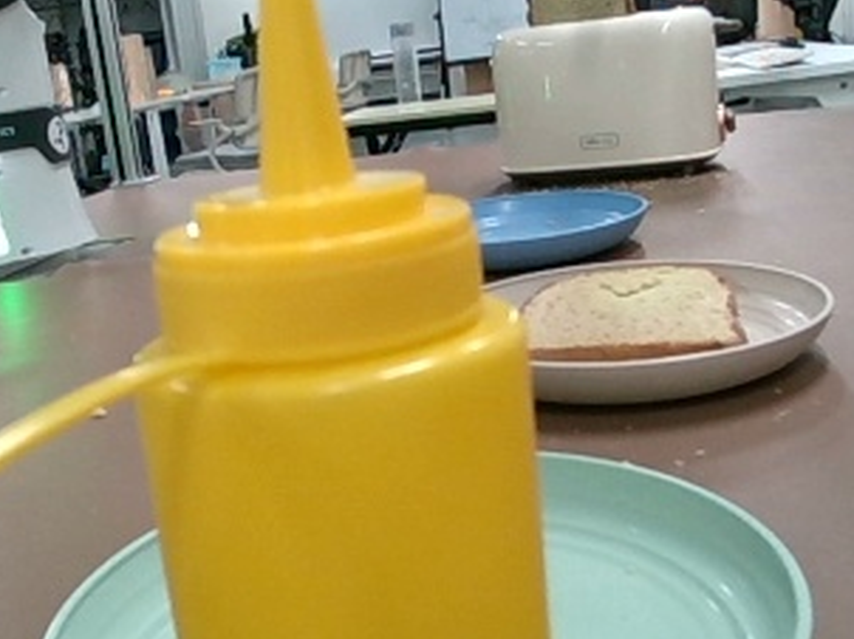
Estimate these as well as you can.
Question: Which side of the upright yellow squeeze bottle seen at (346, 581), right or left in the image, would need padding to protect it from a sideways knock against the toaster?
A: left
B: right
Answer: B

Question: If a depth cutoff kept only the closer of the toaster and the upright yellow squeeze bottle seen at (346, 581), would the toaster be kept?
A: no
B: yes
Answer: A

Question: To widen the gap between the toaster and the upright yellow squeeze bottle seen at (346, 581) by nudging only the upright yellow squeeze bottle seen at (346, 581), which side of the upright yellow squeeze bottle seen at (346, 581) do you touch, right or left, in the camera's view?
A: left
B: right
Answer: B

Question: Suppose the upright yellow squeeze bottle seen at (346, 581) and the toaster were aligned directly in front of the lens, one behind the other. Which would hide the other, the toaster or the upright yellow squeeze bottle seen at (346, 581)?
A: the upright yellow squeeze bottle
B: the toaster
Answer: A

